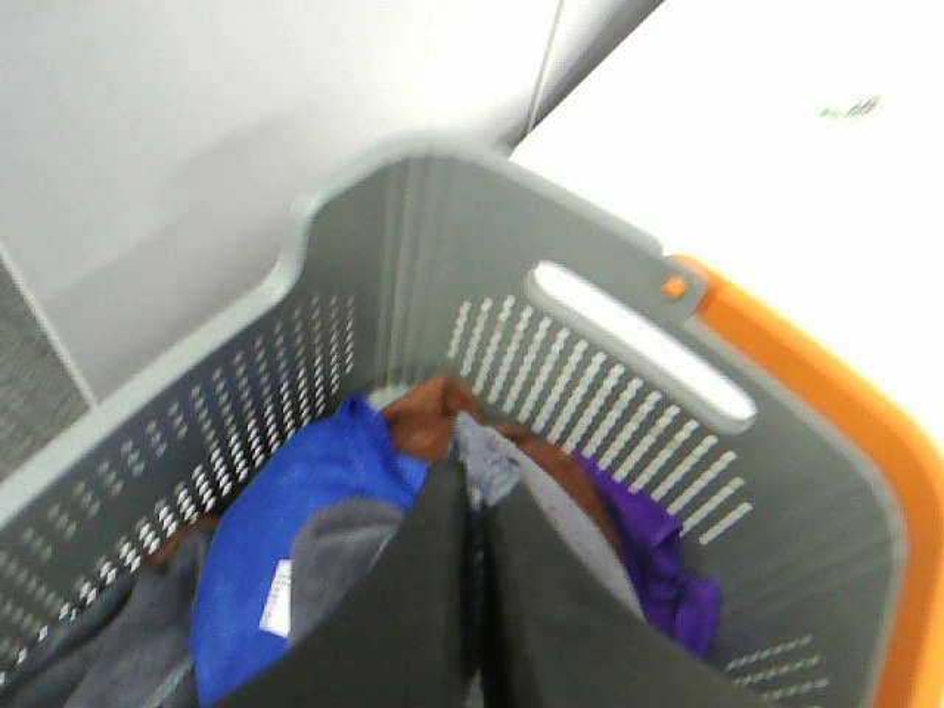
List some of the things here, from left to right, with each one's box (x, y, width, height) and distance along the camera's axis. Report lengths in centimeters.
gray plastic laundry basket: [0, 143, 906, 565], 35.5 cm
gray cloth: [0, 530, 209, 178], 30.2 cm
blue cloth: [190, 397, 236, 308], 33.7 cm
gray cloth: [288, 497, 116, 149], 29.0 cm
brown cloth: [382, 375, 239, 178], 37.7 cm
purple cloth: [577, 456, 144, 202], 37.6 cm

